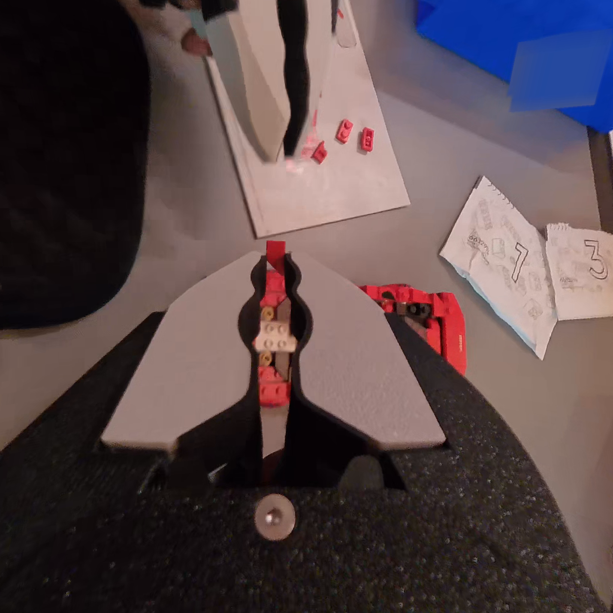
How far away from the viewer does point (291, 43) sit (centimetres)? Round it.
~14 centimetres

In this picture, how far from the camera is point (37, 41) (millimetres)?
~145 millimetres

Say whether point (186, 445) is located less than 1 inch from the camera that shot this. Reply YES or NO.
NO

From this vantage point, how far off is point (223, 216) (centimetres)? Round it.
~20 centimetres

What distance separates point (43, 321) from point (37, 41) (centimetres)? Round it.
~13 centimetres

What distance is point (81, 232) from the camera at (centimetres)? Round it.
~15 centimetres

